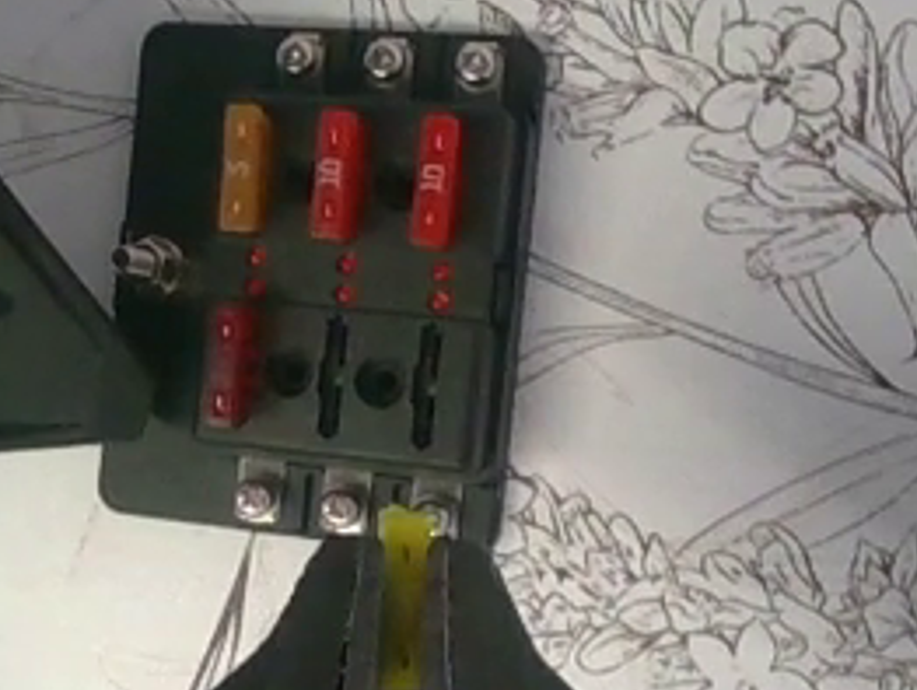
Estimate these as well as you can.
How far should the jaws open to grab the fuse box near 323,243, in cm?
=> about 6.7 cm
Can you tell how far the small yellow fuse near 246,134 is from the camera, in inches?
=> about 8.3 in
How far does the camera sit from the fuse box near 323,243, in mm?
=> about 213 mm
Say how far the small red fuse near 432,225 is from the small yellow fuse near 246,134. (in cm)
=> about 3.2 cm
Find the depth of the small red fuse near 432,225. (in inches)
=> about 8.2 in
